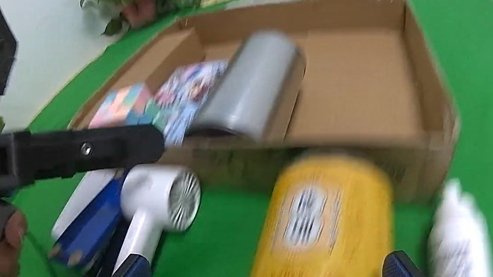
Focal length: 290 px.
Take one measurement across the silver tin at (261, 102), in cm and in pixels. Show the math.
Physical size ~ 9.2 cm
Edges: (221, 76), (289, 120)
Size in the image = sqrt((289 - 221)**2 + (120 - 76)**2) = 81 px
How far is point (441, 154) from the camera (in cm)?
18.6
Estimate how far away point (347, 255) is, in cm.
14.9
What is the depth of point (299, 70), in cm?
34.8
